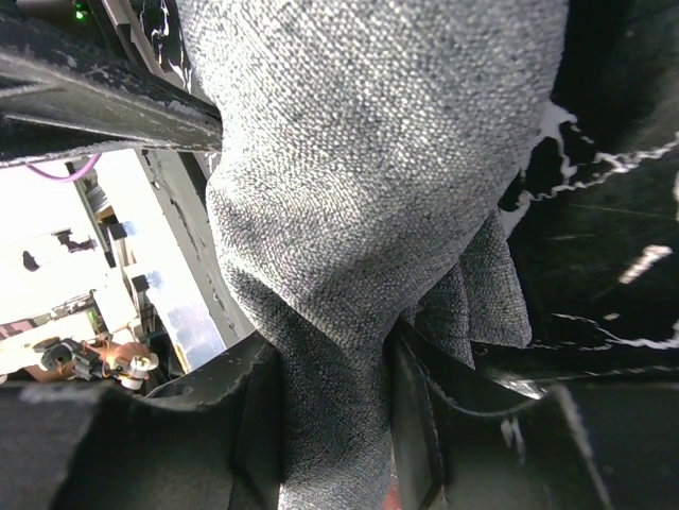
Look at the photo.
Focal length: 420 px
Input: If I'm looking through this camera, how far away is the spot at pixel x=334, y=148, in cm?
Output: about 8.2 centimeters
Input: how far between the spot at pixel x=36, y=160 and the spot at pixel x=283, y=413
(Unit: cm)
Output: about 9.8 centimeters
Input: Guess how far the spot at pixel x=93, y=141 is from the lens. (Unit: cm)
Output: about 11.3 centimeters
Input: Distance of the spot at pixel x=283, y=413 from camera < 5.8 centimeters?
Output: no
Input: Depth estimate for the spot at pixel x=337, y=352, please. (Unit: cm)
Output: about 10.3 centimeters
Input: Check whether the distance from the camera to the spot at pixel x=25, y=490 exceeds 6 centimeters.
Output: no
